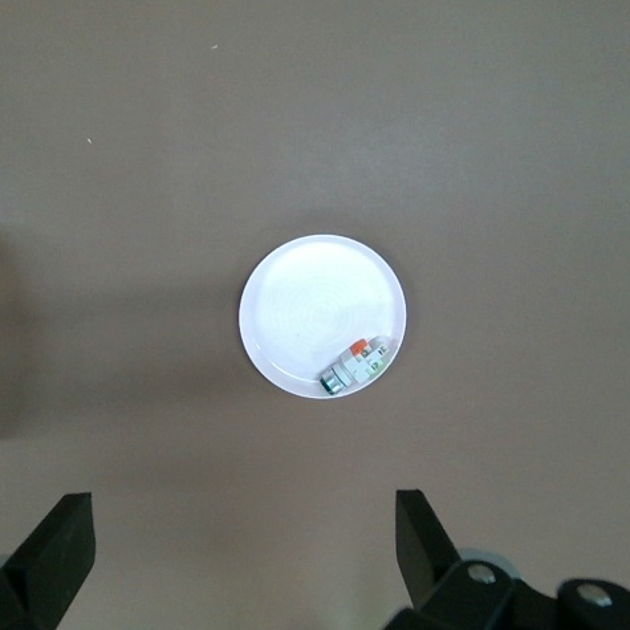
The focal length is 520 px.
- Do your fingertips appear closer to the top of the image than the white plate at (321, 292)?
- No.
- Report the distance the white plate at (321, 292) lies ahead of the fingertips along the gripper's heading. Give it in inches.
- About 16.4 in.
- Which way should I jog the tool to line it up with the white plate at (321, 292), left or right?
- Right.
